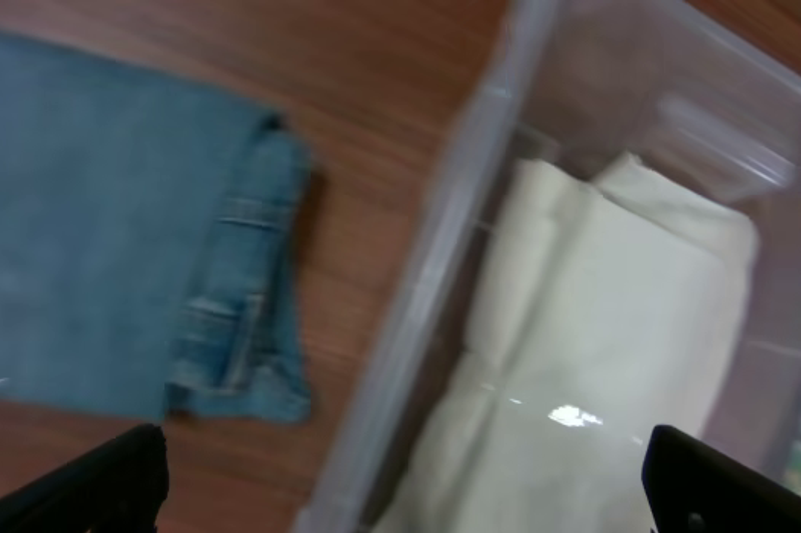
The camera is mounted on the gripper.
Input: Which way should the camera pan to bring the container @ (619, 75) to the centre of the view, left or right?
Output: Right.
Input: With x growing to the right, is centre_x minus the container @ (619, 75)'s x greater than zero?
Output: No.
